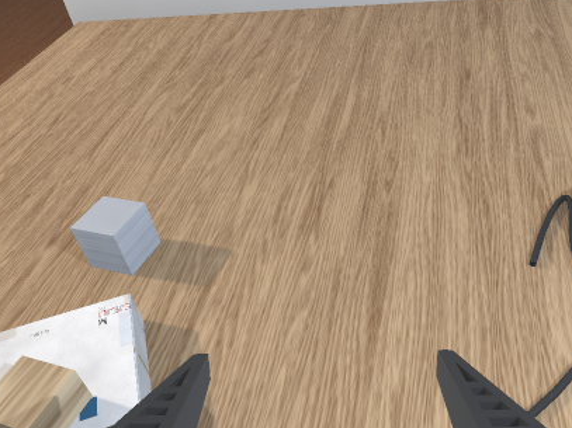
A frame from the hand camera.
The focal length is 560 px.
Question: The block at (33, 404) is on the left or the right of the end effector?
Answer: Left.

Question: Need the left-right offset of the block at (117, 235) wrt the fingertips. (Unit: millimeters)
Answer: Left 153 mm.

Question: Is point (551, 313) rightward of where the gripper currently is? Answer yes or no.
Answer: Yes.

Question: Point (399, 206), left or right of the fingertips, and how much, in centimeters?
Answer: Right 6.7 cm.

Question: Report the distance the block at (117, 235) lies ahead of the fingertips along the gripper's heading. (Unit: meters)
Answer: About 0.248 m.

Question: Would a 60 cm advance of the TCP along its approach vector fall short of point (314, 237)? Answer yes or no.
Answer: No.

